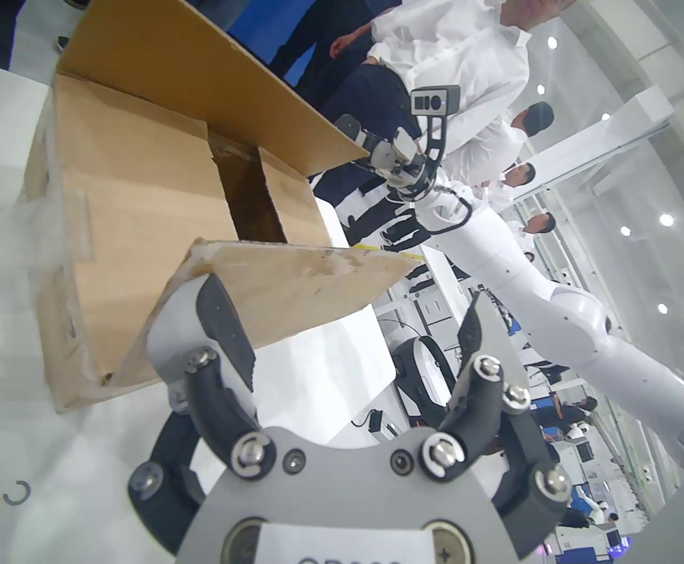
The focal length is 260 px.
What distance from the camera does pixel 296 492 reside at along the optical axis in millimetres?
51

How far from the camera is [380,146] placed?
0.363 m

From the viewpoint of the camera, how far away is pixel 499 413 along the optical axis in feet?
0.227

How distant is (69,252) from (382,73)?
44.27 inches

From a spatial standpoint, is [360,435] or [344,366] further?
[360,435]

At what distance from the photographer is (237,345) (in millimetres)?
98

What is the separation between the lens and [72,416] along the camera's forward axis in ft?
0.709

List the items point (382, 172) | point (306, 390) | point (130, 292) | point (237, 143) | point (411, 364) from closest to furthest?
point (130, 292) < point (237, 143) < point (382, 172) < point (306, 390) < point (411, 364)

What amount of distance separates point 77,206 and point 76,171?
0.085 feet

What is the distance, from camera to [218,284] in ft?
0.335

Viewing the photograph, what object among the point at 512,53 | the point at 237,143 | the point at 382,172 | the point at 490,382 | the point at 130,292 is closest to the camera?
the point at 490,382

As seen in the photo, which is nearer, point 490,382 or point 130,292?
point 490,382

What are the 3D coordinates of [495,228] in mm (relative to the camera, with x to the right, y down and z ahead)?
(268, -97, 455)

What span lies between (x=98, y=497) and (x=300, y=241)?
31.7 cm

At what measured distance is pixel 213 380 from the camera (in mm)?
74

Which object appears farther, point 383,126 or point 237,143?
point 383,126

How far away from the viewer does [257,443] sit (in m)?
0.057

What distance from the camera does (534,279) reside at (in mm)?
450

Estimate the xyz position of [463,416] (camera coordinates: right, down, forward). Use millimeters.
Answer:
(31, 36, 67)

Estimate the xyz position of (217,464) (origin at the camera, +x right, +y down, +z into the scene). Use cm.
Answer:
(-15.8, 22.2, 30.0)

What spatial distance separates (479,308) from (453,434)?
5.8 cm

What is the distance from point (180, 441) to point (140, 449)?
0.886 feet
